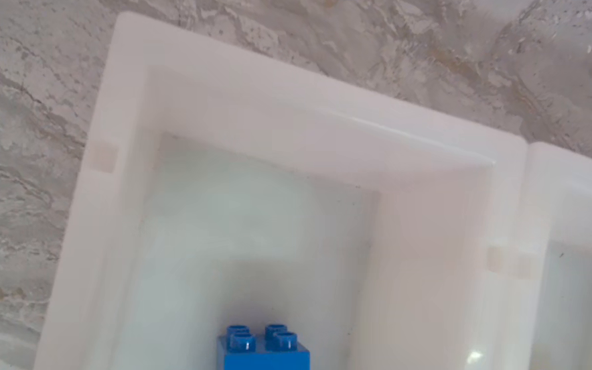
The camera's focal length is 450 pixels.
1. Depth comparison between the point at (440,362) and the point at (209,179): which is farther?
Farther: the point at (209,179)
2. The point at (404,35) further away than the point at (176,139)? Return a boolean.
True
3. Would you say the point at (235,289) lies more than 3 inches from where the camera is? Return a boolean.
True
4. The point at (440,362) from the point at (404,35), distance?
Close to 5.8 inches.
